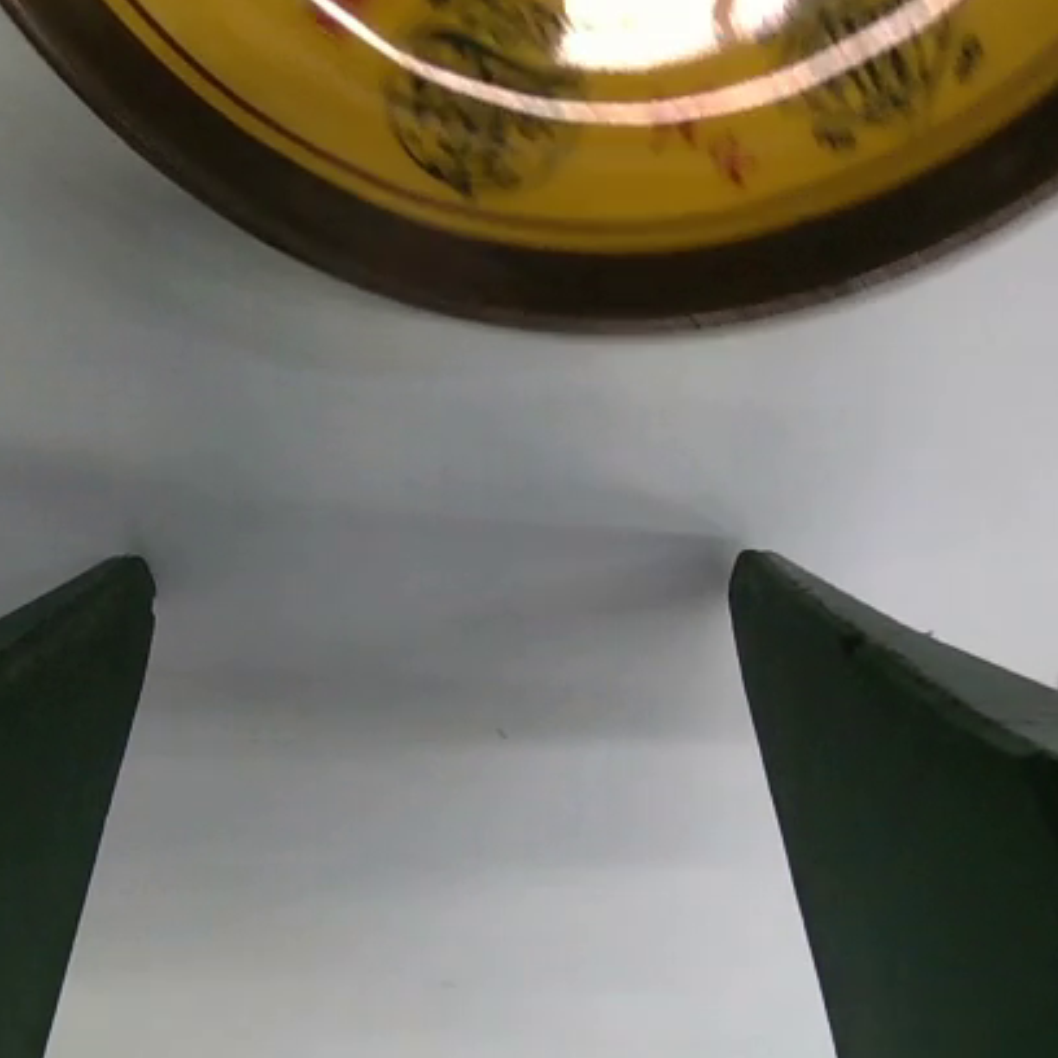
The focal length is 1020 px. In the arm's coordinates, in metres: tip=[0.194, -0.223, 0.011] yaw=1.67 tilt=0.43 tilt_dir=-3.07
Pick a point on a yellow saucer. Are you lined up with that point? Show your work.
Yellow saucer: pixel (525, 73)
Where the gripper would land: (436, 577)
Offset right in the image ~ 0.010 m
Offset up in the image ~ 0.070 m
Image right, in the arm's axes = (cos(yaw), sin(yaw)) = (cos(1.67), sin(1.67)) = (-0.099, 0.995)
Image up, in the arm's axes = (-sin(yaw), cos(yaw)) = (-0.995, -0.099)
Move = offset right * image right + offset up * image up = 0.010 * (-0.099, 0.995) + 0.070 * (-0.995, -0.099) = (-0.071, 0.003) m
Goal = tip + move = (0.194, -0.223) + (-0.071, 0.003) = (0.123, -0.220) m
Distance to move = sqrt((-0.071)**2 + 0.003**2) = 0.071 m
Lined up (within 0.02 m)? 0.071 >= 0.02, so no
